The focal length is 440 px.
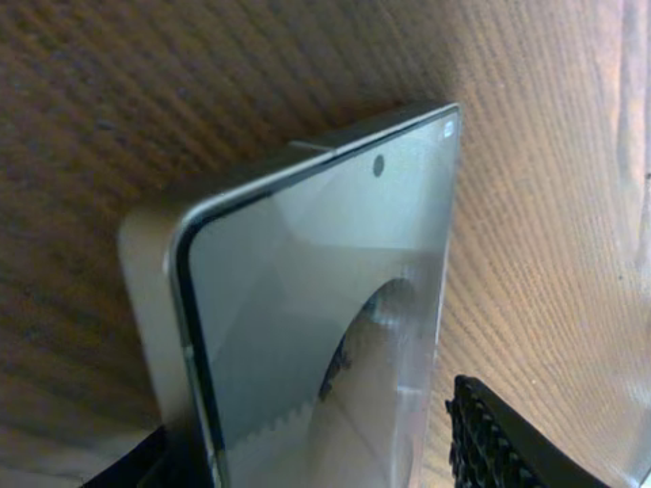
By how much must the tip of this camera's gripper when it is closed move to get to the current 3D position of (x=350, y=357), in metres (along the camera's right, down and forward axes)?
(0.000, -0.009, 0.004)

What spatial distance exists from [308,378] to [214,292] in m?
0.034

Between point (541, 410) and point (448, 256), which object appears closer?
point (448, 256)

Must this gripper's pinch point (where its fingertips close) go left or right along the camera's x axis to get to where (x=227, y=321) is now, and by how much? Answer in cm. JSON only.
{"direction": "left", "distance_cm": 2.1}

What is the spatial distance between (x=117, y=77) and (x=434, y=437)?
0.504 ft

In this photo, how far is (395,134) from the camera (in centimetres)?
8.4

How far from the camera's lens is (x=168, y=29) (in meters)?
0.066

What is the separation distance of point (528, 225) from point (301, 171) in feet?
0.335

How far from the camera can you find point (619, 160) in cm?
16.5

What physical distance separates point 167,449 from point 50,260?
0.110ft

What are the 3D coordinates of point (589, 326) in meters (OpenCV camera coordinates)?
(0.133, 0.041, 0.212)

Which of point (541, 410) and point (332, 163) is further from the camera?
point (541, 410)

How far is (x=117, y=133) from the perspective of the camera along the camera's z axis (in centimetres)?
6.8

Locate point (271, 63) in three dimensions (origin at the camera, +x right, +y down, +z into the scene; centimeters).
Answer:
(-0.9, -3.1, 7.6)

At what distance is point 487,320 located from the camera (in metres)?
0.152

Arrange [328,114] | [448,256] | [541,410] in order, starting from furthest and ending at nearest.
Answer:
[541,410], [448,256], [328,114]

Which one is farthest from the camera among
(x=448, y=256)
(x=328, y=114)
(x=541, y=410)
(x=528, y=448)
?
(x=541, y=410)

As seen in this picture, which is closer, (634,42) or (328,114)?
(328,114)

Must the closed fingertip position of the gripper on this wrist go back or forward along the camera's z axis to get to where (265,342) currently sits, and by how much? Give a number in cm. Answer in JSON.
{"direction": "back", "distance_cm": 2.0}

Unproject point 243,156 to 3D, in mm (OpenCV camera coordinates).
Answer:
(-14, -16, 80)

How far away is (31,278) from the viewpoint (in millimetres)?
69

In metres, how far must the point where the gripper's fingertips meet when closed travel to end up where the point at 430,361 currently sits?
0.049

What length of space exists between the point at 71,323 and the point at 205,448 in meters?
0.030

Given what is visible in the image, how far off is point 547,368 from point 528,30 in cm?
15.5

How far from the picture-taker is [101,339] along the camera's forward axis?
0.256 feet

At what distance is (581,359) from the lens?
0.224 metres

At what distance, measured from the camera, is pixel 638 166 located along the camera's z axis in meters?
0.176
